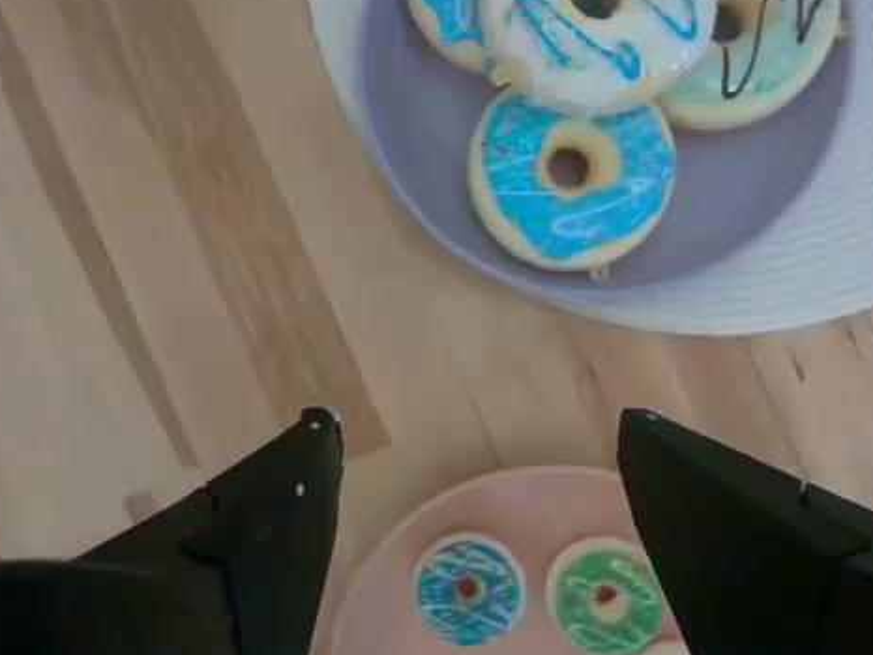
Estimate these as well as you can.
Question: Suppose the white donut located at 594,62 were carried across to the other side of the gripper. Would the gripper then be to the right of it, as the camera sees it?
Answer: Yes.

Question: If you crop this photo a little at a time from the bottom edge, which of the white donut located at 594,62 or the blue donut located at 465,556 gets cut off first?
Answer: The blue donut.

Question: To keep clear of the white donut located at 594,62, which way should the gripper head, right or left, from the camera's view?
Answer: Left.

